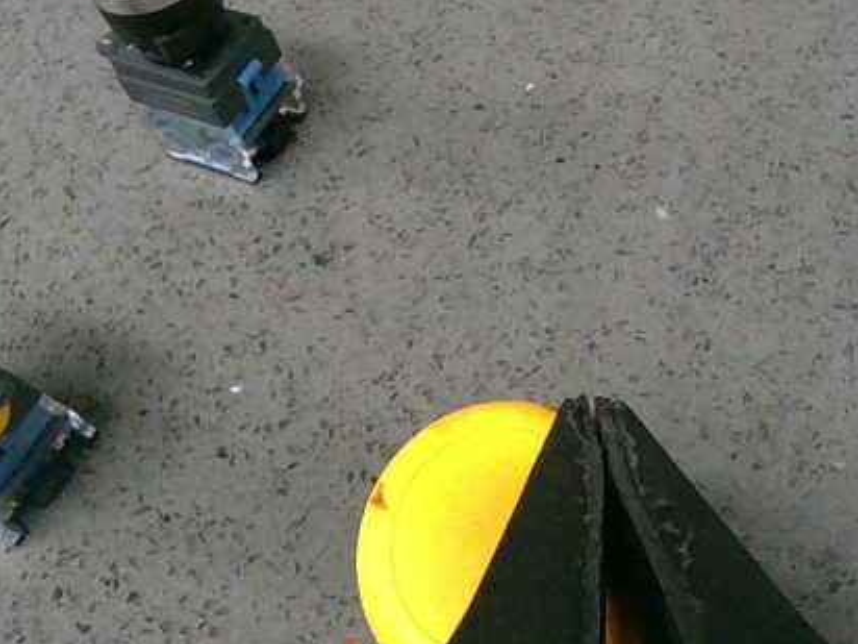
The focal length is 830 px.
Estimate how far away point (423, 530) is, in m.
0.102
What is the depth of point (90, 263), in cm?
22.5
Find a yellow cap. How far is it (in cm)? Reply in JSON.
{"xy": [457, 542], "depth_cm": 10.1}
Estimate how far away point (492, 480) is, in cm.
10.5
